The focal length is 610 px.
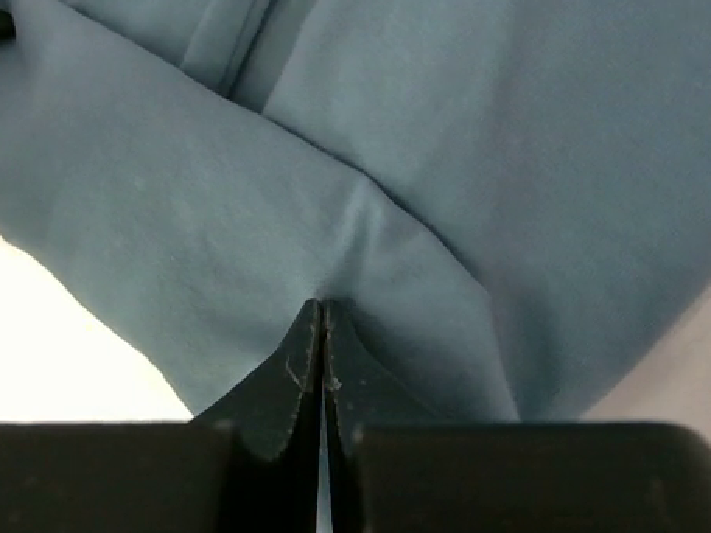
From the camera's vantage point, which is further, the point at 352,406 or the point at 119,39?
the point at 119,39

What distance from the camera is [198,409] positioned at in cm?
16.9

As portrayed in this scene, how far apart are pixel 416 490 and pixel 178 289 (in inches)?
5.63

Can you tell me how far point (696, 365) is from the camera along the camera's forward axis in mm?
141

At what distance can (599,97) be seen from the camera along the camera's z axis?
0.450 feet

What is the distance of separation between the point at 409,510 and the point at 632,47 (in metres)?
0.132

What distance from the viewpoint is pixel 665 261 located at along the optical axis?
0.137 metres

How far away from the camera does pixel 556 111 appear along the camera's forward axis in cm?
14.1

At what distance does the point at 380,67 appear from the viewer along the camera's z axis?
0.499 feet

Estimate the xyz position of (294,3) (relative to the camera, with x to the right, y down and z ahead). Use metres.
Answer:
(-0.017, -0.074, 0.166)

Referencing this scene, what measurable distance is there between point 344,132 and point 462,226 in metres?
0.039

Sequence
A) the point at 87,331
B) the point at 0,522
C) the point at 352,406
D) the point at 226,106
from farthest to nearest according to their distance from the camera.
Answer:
1. the point at 87,331
2. the point at 226,106
3. the point at 352,406
4. the point at 0,522

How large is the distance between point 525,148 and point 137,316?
0.114 m

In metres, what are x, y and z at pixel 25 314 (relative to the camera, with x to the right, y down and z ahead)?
(-0.128, 0.019, 0.230)

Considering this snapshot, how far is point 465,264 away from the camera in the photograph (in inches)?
5.89

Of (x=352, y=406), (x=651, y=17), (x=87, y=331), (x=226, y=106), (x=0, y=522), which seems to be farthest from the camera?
(x=87, y=331)

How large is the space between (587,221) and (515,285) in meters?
0.022

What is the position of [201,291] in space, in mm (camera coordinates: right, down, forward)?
(-42, 7, 163)

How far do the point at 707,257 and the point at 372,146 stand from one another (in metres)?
0.080

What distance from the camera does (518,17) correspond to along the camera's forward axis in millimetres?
139

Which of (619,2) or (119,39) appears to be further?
(119,39)

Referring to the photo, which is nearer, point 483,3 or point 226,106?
point 483,3

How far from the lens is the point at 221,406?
8.6cm
